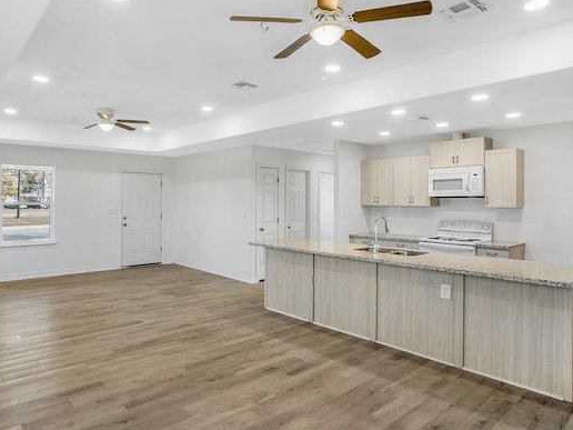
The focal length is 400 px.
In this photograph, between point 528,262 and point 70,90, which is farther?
point 70,90

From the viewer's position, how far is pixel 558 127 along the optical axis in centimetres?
533

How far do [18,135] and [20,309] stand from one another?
3.02 m

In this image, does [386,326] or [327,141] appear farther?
[327,141]

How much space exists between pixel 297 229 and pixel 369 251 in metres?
3.72

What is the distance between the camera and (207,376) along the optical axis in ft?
10.7

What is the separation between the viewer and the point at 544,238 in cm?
545

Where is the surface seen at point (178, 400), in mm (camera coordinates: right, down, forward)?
(-794, 1354, 2853)

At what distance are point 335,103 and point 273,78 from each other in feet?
2.60

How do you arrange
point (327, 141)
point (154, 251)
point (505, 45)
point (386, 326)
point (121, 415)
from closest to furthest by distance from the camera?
point (121, 415) < point (505, 45) < point (386, 326) < point (327, 141) < point (154, 251)

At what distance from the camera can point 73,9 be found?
2.72 meters

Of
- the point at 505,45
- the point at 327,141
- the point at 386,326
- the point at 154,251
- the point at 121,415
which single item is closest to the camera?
the point at 121,415

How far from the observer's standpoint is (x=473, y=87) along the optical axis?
3593mm

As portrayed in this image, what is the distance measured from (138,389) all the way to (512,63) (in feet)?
13.0

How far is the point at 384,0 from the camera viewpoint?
2751mm

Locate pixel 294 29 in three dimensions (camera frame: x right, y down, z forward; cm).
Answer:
(6, -148, 317)

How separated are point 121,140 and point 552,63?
6817mm

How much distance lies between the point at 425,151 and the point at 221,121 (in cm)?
335

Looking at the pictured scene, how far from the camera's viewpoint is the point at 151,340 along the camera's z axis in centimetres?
407

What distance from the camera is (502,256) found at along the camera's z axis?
527cm

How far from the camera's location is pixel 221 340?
4.11 meters

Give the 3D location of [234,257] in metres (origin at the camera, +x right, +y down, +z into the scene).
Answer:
(-0.99, 0.80, 7.50)

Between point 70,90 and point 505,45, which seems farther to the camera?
point 70,90
